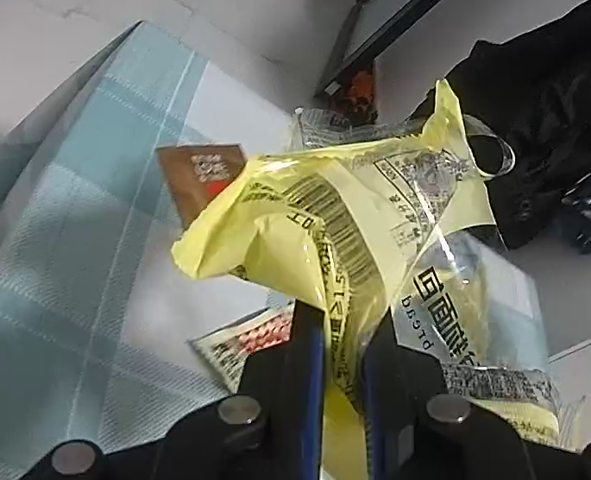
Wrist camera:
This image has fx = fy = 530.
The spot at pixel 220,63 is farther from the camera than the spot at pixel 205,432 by 99 cm.
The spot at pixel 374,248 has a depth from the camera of 12 cm.
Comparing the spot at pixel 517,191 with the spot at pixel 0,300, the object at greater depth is the spot at pixel 517,191.
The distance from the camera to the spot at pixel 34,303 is 21 cm.
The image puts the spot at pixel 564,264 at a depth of 63 cm.
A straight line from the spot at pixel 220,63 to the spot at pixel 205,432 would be 108 cm long.
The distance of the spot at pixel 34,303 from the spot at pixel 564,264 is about 62 cm.
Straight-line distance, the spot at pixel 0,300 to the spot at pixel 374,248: 16 cm.
